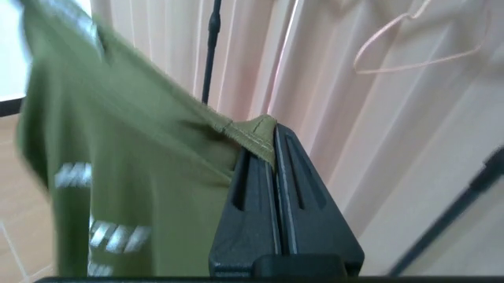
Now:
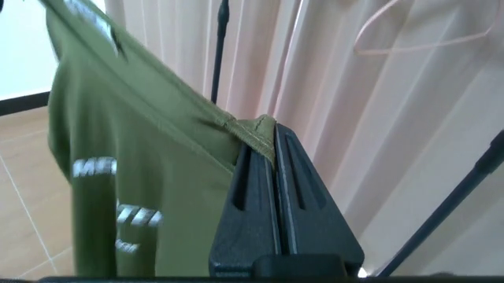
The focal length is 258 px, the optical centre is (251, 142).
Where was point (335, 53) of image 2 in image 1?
[327, 64]
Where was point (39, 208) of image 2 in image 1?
[16, 222]
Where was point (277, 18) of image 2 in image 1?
[269, 28]
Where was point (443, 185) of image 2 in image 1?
[434, 197]
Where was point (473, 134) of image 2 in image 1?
[464, 148]
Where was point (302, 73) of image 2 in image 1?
[293, 84]
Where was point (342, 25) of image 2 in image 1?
[335, 37]
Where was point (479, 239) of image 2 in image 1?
[469, 251]
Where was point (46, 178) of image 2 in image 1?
[25, 190]
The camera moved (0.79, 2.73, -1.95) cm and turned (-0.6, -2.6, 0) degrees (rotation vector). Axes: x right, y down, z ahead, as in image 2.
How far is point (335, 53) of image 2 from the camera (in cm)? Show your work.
Same point in image 1: (327, 64)
Lens distortion: small
Corrected for the turn = (327, 64) rotated by (0.6, 2.6, 0) degrees = (340, 60)
Parallax in y = 60 - 53 = 7 px, too small to triangulate
Depth by eye ~ 72.7 cm
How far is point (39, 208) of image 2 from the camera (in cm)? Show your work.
Same point in image 1: (16, 222)
Lens distortion: small
Corrected for the turn = (16, 222) rotated by (0.6, 2.6, 0) degrees = (37, 216)
Parallax in y = 216 - 208 = 8 px, too small to triangulate
Depth by eye ~ 104.7 cm
